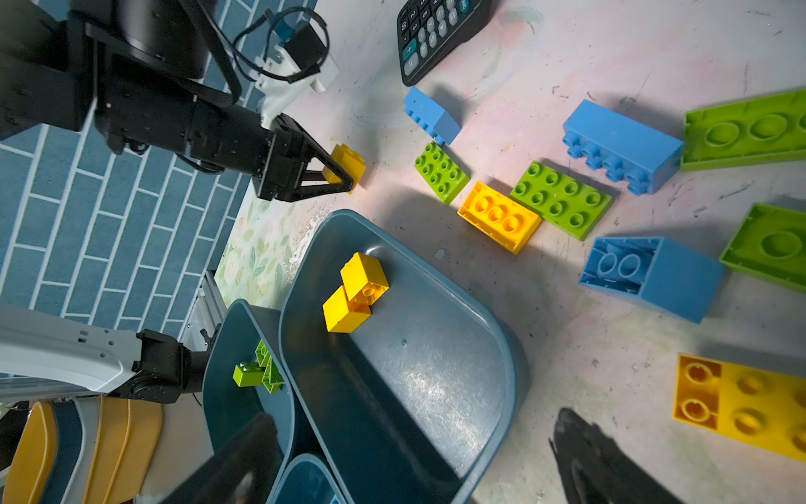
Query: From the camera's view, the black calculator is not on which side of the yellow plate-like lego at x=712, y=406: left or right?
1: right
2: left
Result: 1
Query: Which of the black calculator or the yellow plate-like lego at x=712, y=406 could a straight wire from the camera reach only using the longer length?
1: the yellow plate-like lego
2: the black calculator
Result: 2
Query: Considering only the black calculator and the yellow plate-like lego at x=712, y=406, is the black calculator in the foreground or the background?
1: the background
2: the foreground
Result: 1
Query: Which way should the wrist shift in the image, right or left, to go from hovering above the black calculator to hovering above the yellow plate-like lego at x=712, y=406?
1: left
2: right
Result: 2
